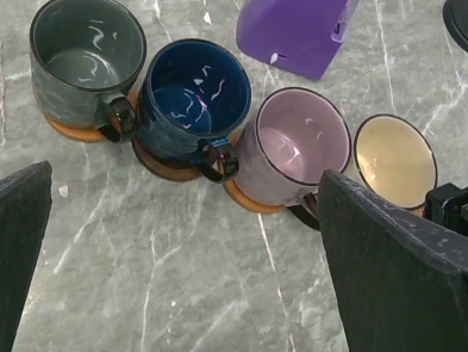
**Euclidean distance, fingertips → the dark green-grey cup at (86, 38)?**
30.0 centimeters

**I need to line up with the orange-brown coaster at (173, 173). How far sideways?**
left 2.3 centimeters

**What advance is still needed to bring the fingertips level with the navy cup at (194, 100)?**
21.9 centimeters

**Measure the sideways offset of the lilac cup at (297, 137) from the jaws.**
right 9.5 centimeters

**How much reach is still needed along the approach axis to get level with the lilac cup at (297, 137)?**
19.7 centimeters

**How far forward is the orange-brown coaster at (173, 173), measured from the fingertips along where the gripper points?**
16.0 centimeters

